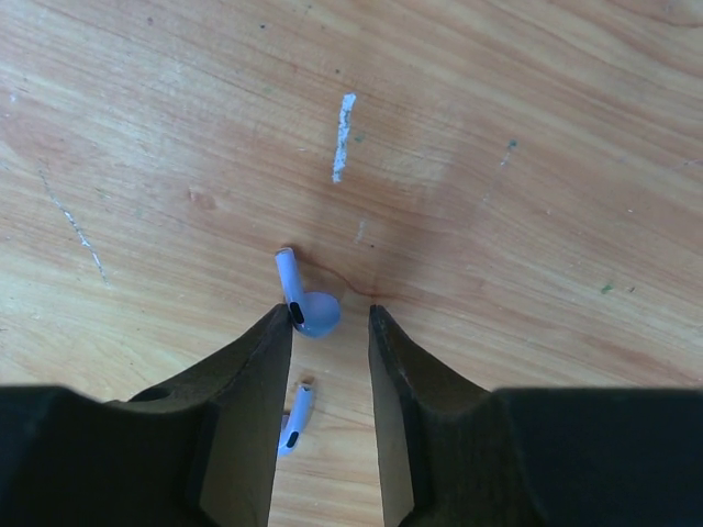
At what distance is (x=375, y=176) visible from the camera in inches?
5.18

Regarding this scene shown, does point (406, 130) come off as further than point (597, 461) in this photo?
Yes

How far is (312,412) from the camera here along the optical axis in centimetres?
17.5

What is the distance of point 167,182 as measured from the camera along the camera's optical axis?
13.0 cm

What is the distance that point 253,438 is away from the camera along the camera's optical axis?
9.1cm

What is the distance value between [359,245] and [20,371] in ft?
0.45

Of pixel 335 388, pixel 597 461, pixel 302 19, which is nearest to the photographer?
pixel 597 461

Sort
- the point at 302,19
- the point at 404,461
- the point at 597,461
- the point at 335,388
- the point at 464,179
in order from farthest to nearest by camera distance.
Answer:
the point at 335,388 > the point at 464,179 > the point at 302,19 > the point at 404,461 > the point at 597,461

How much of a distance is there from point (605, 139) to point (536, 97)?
27 mm

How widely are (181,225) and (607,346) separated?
16.3 centimetres

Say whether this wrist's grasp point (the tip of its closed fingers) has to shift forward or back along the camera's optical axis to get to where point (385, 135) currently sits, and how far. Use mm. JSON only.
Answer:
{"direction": "back", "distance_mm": 23}

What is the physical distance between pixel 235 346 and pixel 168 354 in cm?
6.9

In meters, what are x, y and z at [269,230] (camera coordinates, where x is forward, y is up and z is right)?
(0.139, 0.010, -0.025)

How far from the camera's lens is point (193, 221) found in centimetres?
13.6

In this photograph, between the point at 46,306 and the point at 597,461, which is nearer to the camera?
the point at 597,461

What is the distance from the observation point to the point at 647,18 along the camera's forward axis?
114mm

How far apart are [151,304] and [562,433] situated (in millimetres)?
146

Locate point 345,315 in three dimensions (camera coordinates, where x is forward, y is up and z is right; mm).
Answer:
(154, -20, -1)

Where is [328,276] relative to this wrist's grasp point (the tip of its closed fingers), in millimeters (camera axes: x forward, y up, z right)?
(-2, 14, 0)

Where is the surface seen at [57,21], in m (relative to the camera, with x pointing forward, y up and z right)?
(0.110, 0.063, -0.076)

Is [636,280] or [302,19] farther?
[636,280]

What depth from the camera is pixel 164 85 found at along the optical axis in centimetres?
11.8

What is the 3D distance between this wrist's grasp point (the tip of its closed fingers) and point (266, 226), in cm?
3.8

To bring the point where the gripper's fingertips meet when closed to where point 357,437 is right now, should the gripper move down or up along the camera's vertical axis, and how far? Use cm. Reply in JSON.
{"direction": "down", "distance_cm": 5.6}

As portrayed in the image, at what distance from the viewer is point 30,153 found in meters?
0.12

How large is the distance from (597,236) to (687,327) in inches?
2.35

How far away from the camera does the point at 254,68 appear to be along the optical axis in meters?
0.12
